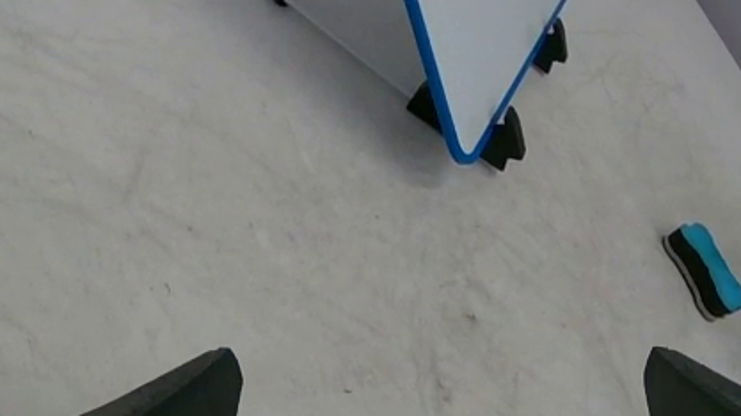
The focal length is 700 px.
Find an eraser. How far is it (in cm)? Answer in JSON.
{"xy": [718, 292], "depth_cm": 49.5}
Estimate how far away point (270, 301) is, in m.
0.30
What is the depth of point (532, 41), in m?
0.49
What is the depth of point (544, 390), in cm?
36.7
